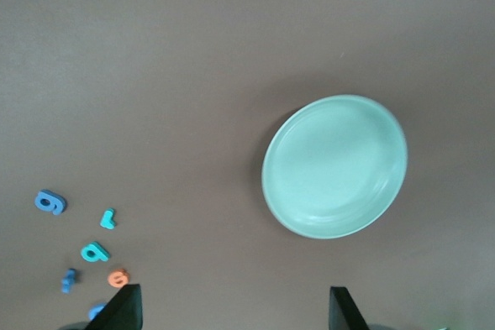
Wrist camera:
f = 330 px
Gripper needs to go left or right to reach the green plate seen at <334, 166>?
right

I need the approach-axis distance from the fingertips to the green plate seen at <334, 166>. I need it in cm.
29

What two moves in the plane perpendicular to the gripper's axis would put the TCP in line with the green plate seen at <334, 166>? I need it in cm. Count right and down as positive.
12, -4

